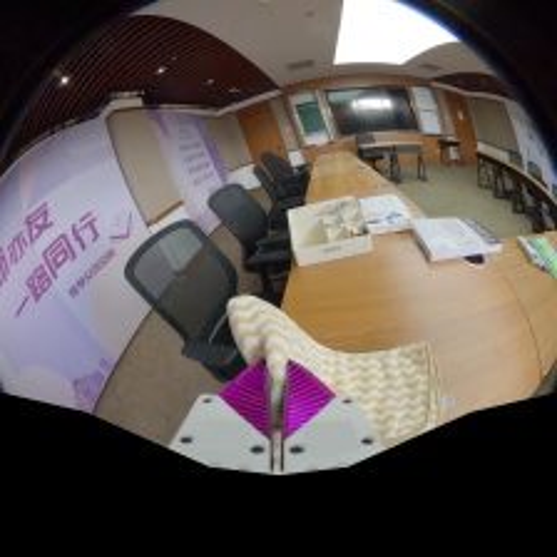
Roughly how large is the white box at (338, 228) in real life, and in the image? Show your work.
Actual span ≈ 20.9 cm
Edge pixels: (292, 238), (363, 223)
Span in pixels = √((363 - 292)² + (238 - 223)²) = 73 px
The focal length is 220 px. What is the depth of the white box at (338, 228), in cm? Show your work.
Depth = focal length · actual span / span in pixels = 220 · 20.9 / 73 = 63.0 cm
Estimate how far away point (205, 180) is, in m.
3.537
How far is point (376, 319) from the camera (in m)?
0.378
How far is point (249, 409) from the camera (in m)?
0.086
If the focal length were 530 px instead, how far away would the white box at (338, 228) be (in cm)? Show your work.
Depth = focal length · actual span / span in pixels = 530 · 20.9 / 73 = 151.7 cm
